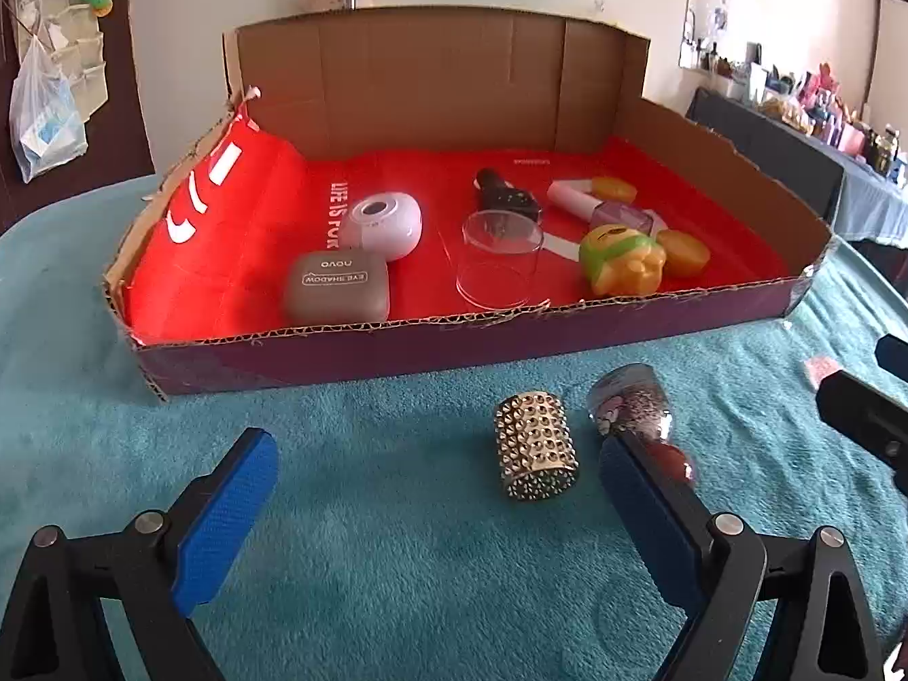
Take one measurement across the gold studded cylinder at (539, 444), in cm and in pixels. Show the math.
True size: about 2.4 cm
Opposite edges: (497, 450), (571, 441)
Apparent size = sqrt((571 - 497)^2 + (450 - 441)^2) = 75 px
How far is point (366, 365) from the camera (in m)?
0.158
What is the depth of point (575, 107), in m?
0.349
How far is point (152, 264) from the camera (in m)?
0.143
